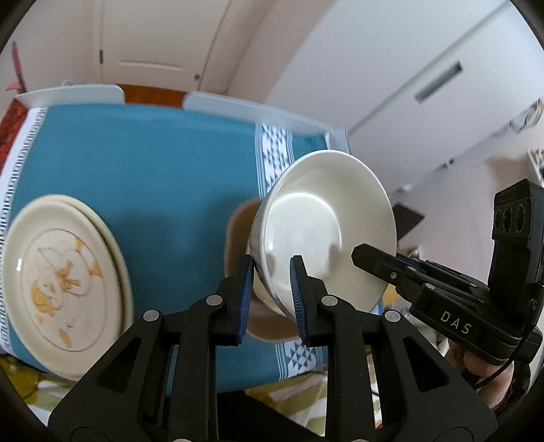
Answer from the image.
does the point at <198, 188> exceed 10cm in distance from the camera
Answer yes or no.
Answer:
yes
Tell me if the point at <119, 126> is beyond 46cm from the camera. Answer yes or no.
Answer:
no
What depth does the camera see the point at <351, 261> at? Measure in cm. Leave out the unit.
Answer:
17.4
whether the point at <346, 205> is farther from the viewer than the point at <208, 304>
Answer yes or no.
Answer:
yes
